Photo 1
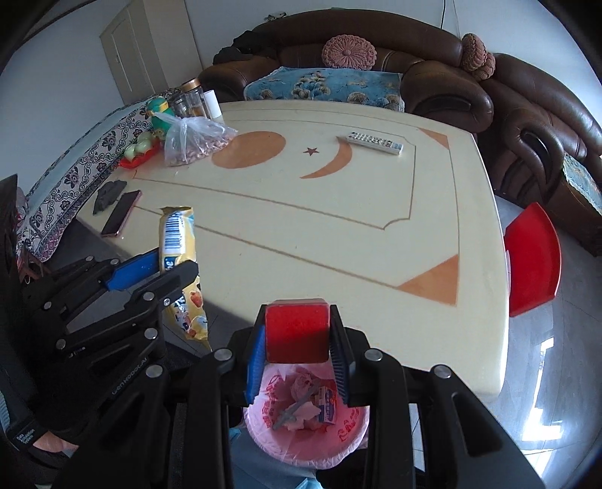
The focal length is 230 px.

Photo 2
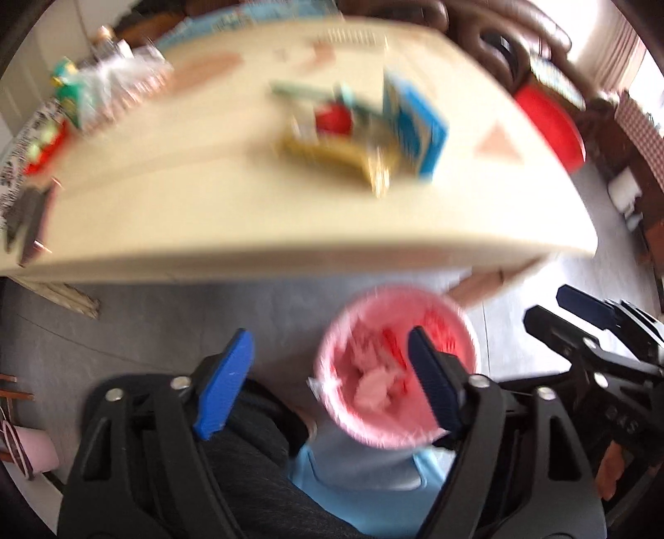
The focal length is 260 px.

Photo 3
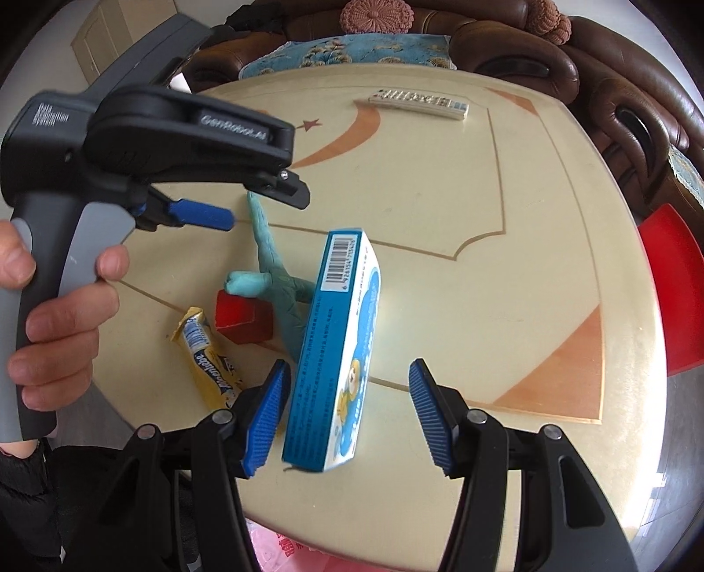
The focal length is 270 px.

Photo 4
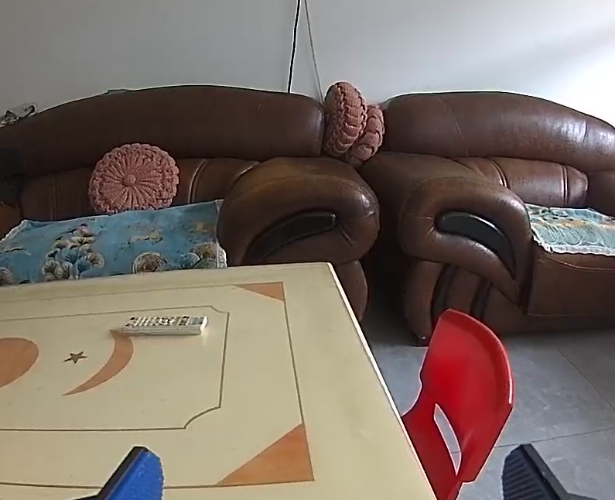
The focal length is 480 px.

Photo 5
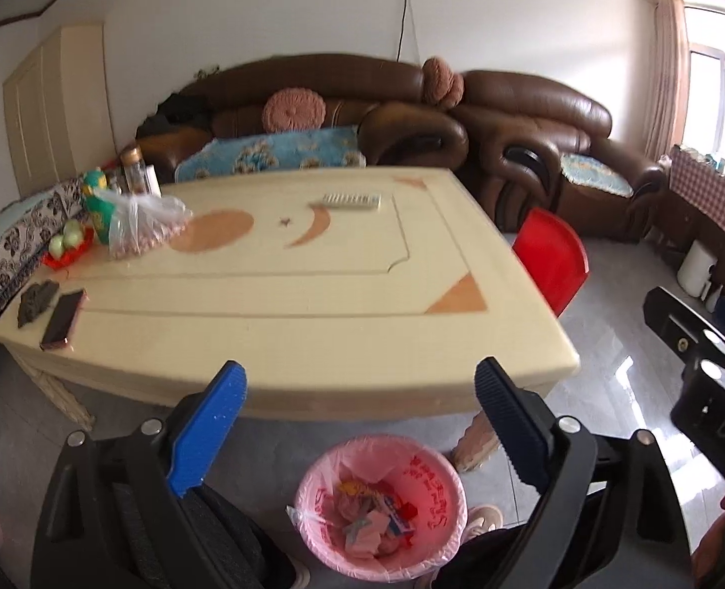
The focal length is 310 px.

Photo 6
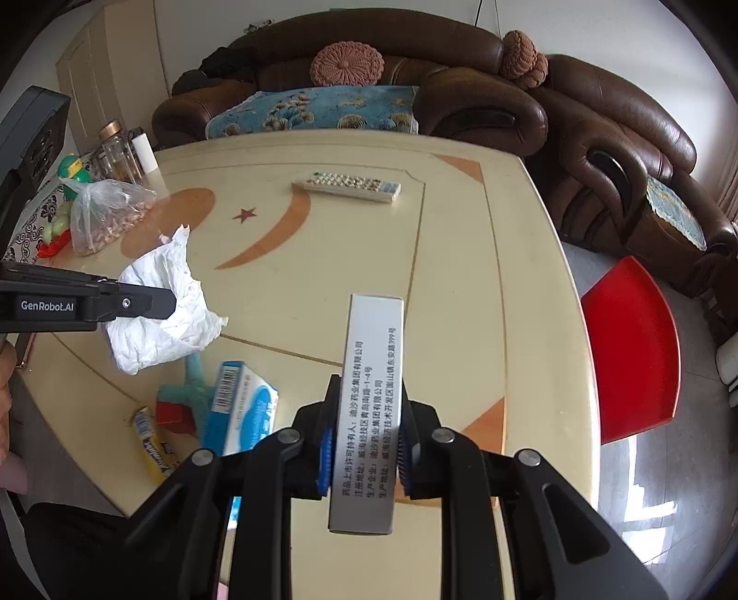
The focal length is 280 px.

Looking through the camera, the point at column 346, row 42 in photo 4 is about 2154 mm away.
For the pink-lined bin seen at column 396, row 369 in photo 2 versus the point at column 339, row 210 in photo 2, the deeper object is the pink-lined bin seen at column 396, row 369 in photo 2.
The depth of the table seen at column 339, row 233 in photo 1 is 377 mm.
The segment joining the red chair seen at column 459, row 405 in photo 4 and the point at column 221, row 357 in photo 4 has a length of 380 mm.
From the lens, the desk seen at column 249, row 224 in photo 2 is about 212 mm away.
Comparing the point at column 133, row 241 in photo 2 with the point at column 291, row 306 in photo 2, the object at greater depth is the point at column 291, row 306 in photo 2.
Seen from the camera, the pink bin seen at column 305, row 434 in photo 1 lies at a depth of 492 mm.
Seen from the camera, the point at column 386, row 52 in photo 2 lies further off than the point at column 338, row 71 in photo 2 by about 59 mm.
